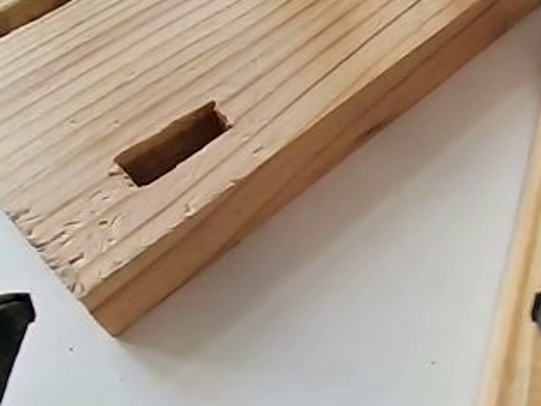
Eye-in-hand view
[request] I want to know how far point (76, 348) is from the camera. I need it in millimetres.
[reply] 145mm
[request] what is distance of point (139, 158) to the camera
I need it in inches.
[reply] 6.3in
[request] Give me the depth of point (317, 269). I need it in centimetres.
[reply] 15.3cm
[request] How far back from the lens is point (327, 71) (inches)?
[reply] 6.7in
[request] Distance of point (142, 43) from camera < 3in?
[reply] nope
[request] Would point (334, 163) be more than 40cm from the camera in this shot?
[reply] nope
